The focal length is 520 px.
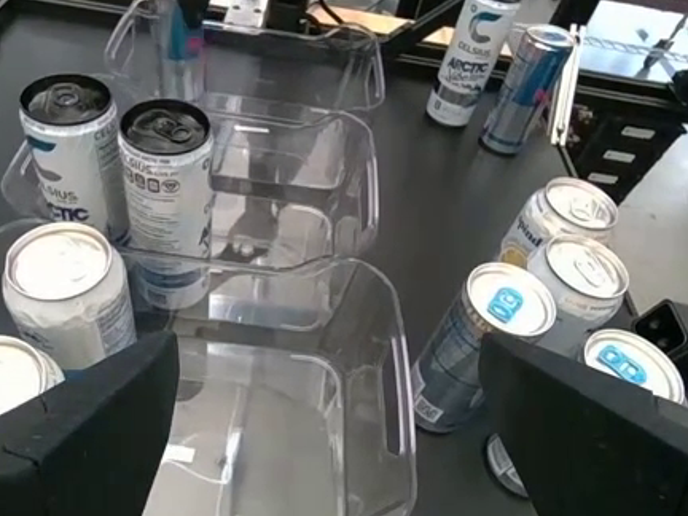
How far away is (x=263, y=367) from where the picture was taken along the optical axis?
1.275 ft

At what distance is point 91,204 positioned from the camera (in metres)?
0.337

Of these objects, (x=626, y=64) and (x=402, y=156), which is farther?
(x=626, y=64)

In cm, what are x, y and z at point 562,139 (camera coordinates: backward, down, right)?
(-69.6, -15.3, 27.9)

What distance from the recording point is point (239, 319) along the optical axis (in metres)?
0.408

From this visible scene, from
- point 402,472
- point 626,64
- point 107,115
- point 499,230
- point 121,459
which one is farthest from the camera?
point 626,64

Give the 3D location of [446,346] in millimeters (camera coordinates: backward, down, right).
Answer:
(-329, 55, 63)

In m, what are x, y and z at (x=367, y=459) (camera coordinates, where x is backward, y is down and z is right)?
(-0.325, 0.127, 0.014)

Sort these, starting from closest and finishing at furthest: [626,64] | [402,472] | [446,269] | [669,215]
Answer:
[402,472] → [446,269] → [669,215] → [626,64]

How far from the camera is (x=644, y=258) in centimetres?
195.7

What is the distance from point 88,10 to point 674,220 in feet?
7.264

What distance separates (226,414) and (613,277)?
0.900 feet

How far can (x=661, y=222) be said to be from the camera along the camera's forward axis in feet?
7.012

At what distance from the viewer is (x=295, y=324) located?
41.6 cm

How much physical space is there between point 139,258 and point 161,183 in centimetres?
7.0

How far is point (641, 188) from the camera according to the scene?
2.269 meters

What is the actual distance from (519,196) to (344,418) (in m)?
0.349

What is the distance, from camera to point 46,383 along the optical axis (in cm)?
21.9

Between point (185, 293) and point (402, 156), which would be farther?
point (402, 156)

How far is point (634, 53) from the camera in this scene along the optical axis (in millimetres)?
2771

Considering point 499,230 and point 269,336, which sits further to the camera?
point 499,230

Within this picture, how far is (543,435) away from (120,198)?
329 millimetres

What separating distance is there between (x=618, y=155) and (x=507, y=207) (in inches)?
14.63
